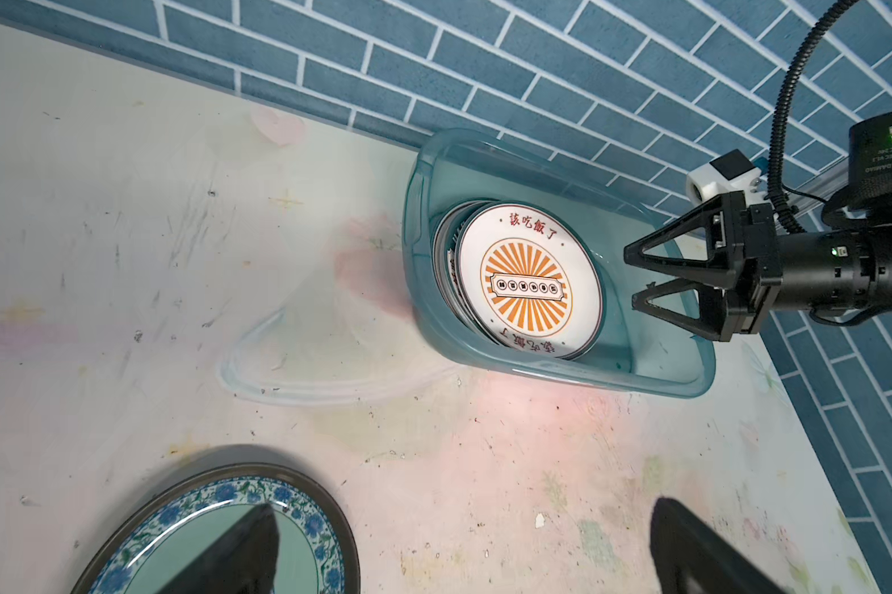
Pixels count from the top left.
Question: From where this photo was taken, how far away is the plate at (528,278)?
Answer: 16.3 inches.

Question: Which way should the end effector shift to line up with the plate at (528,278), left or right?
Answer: Right.

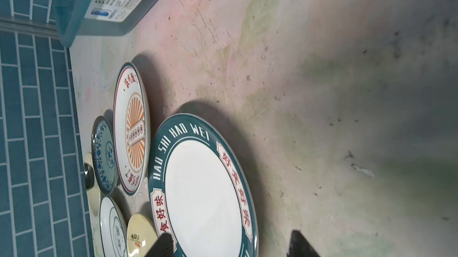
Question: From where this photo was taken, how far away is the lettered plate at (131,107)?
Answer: 13.3 inches.

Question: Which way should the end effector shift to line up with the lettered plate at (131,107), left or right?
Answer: Left.

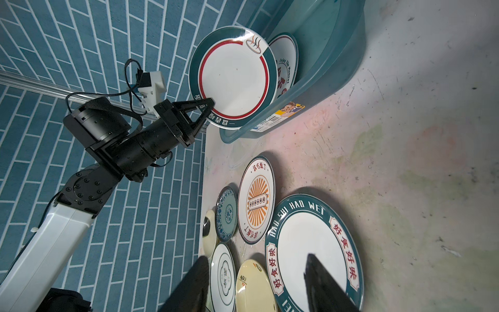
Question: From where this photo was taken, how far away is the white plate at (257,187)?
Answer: 16.6 inches.

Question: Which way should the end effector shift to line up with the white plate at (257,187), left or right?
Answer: Right.

